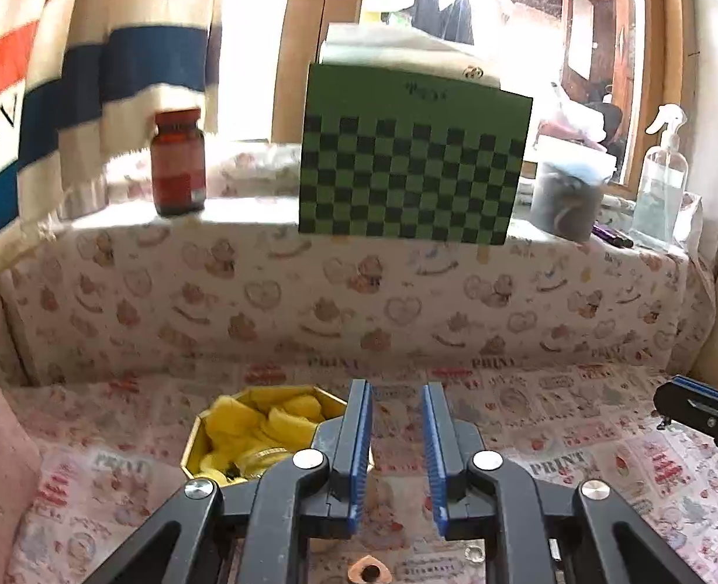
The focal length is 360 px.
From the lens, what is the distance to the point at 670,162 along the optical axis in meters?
0.32

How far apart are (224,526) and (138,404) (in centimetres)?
29.6

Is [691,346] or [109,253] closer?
[109,253]

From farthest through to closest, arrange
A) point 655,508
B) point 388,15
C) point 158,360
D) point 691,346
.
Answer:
1. point 388,15
2. point 691,346
3. point 158,360
4. point 655,508

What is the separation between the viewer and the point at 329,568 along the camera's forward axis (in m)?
0.16

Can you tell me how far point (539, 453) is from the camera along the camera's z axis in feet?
0.82

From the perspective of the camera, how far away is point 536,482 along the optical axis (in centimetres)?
6.8

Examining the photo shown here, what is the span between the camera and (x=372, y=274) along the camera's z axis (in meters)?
0.32

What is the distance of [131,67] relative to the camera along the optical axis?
20.1cm

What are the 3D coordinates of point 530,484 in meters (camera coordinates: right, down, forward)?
(0.037, 0.043, 0.065)

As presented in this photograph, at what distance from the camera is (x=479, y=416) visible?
0.29 metres

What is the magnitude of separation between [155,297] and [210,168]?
0.15 meters

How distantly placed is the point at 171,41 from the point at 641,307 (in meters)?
0.59

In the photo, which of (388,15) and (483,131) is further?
(388,15)

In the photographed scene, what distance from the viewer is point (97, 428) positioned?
248 mm

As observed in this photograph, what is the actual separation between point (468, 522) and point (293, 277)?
0.899ft

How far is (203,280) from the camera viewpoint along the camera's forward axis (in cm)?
31.2

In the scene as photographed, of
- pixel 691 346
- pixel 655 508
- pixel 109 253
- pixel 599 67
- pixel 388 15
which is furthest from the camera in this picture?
pixel 599 67

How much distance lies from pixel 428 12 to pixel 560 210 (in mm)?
626

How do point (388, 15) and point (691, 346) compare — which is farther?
point (388, 15)

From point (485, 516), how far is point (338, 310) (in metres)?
0.28

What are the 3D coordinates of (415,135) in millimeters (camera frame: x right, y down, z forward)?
(39, -114, 242)

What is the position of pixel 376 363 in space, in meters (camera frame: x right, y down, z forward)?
(0.016, 0.069, 0.339)
